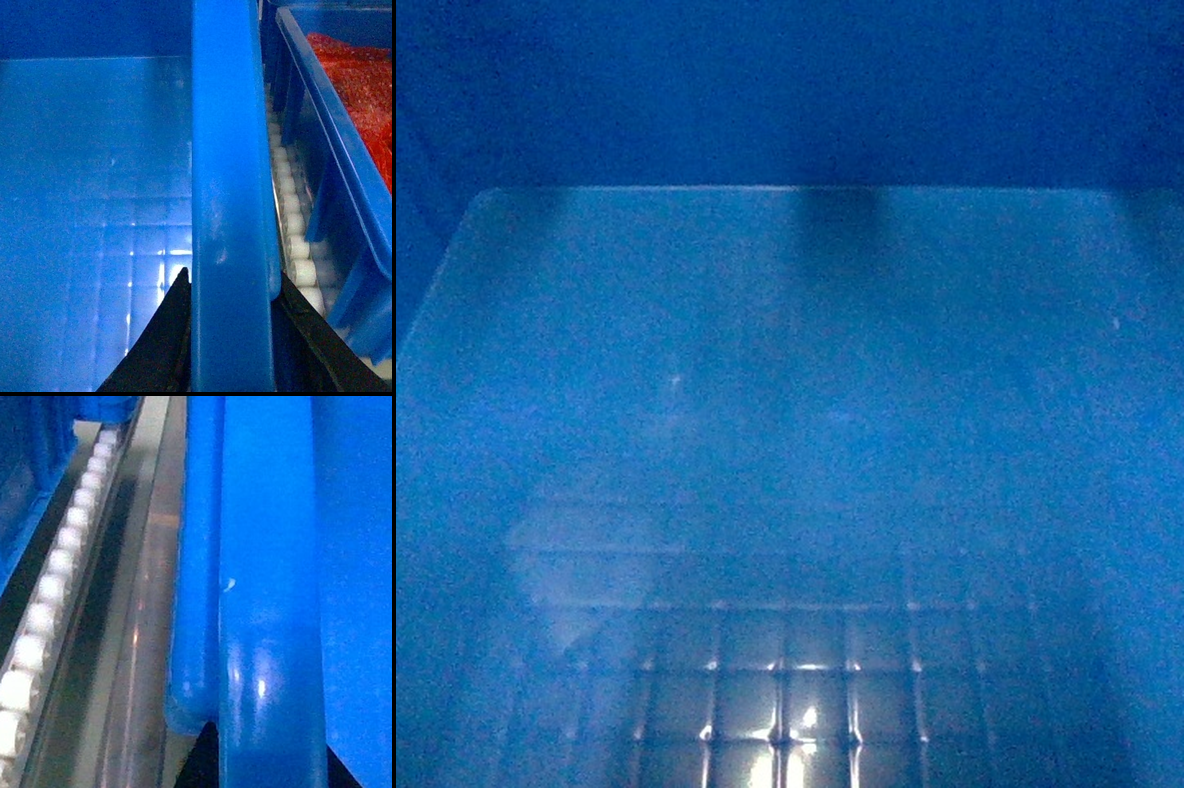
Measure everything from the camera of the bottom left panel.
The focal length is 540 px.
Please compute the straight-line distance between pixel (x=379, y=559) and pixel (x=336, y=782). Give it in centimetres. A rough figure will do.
21
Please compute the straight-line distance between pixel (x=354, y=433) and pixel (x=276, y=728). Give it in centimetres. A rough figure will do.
26
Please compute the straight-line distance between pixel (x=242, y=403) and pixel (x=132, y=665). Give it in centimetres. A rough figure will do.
26
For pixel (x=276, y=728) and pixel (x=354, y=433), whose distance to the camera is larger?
pixel (x=354, y=433)
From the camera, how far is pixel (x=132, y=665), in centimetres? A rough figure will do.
34
